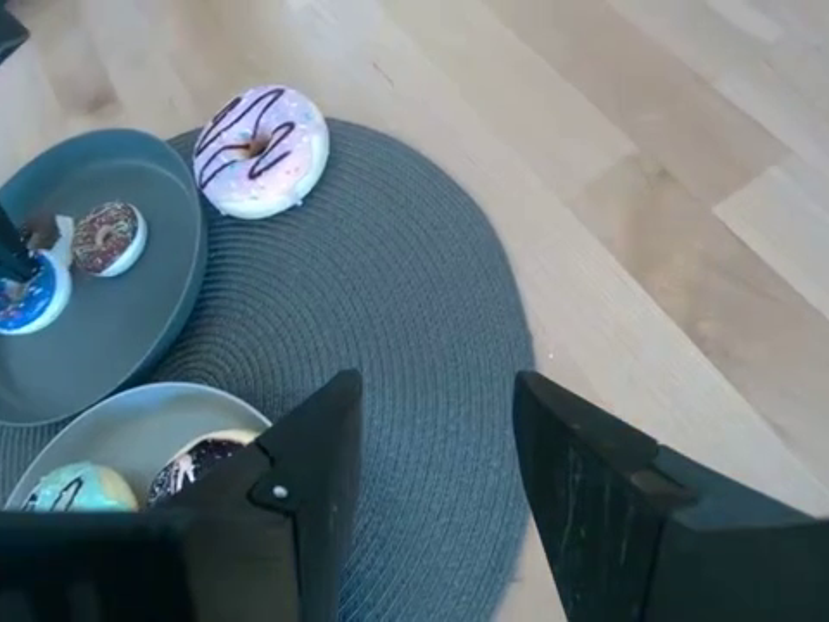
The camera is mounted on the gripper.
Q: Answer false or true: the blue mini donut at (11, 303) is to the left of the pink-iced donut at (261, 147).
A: true
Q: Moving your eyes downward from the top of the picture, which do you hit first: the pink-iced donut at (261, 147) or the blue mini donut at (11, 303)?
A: the pink-iced donut
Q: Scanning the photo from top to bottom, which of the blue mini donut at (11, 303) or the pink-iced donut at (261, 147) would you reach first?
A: the pink-iced donut
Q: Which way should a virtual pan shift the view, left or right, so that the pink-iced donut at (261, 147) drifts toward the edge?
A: right
